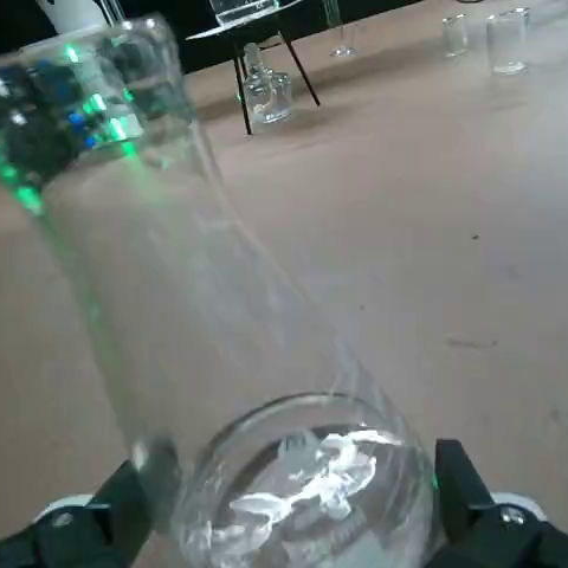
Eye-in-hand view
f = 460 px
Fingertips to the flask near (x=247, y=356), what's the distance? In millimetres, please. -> 85 millimetres.
